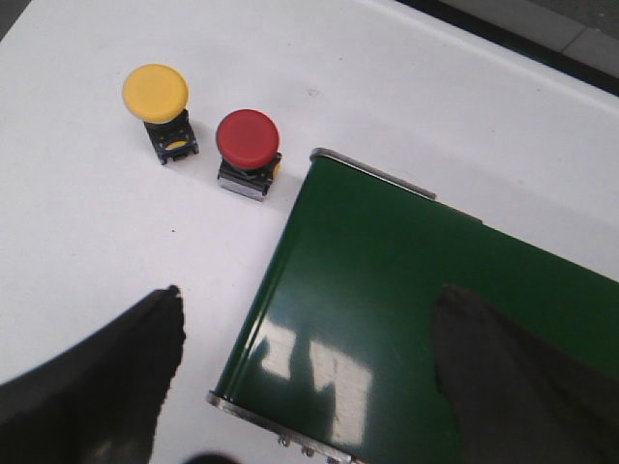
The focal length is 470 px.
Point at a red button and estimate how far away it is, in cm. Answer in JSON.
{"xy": [248, 137], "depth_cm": 28.7}
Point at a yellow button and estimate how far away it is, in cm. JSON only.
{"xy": [156, 92], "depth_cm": 28.8}
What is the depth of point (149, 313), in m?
0.101
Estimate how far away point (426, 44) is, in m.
0.409
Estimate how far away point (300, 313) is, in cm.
26.5
